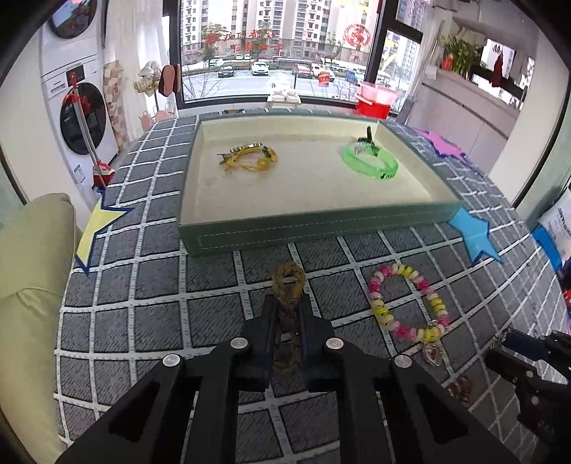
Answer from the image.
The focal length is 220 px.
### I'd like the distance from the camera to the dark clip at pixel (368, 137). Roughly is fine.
about 0.27 metres

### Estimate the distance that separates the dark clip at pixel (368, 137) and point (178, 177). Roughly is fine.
about 0.26 metres

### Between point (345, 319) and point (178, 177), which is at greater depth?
point (178, 177)

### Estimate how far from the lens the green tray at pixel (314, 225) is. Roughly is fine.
about 0.16 metres

